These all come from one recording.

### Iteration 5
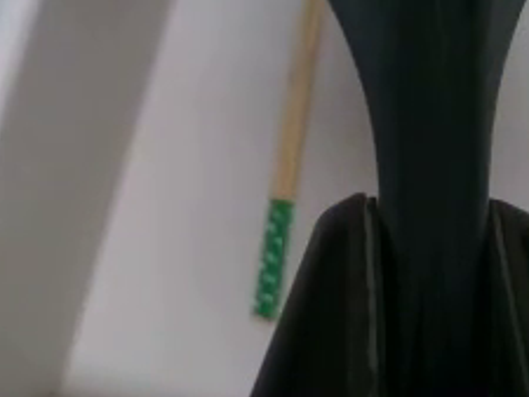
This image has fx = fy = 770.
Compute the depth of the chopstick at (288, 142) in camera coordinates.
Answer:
477 mm
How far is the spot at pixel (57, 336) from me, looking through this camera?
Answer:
462 mm

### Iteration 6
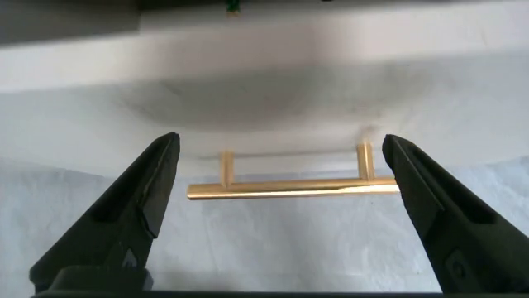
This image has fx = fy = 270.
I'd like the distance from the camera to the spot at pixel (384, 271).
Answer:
571 mm
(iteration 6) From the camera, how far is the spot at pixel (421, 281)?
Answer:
558 mm

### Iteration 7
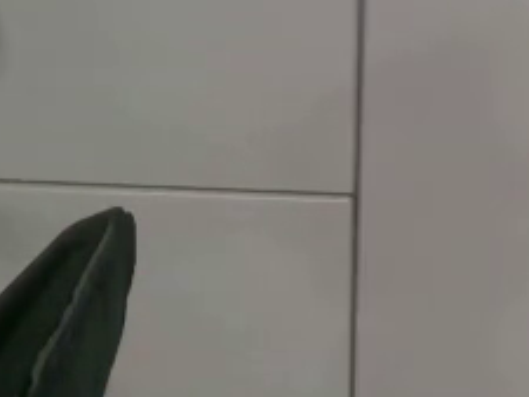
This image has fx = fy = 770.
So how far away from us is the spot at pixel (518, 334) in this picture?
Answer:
367 mm

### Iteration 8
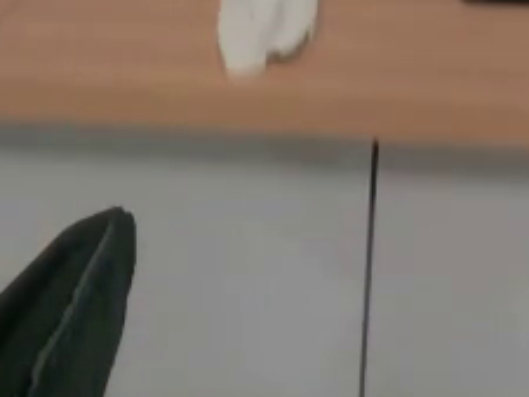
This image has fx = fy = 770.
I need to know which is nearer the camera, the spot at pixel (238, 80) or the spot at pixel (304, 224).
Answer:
the spot at pixel (238, 80)

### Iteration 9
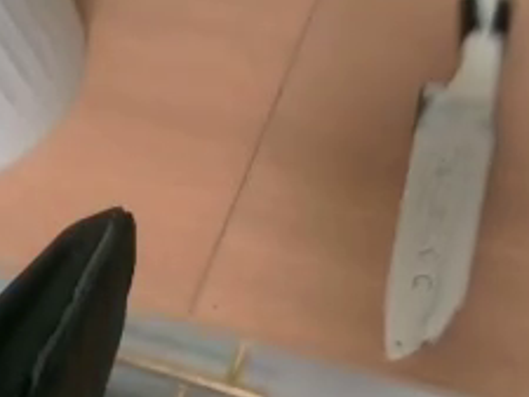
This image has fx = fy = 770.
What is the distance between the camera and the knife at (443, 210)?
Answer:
372 mm
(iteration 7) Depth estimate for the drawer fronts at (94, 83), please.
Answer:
303 mm
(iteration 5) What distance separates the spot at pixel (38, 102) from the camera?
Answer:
397 mm
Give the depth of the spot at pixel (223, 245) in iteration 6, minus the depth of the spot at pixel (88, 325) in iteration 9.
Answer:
530 mm
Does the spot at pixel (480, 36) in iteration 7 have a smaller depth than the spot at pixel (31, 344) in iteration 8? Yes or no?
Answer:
no
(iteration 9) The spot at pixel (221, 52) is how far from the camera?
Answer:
441 mm
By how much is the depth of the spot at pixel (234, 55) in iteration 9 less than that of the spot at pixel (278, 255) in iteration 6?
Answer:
169 mm
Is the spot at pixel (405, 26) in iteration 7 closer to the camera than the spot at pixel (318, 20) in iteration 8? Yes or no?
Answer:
yes
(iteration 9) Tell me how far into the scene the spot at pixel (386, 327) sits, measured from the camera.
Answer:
355 mm
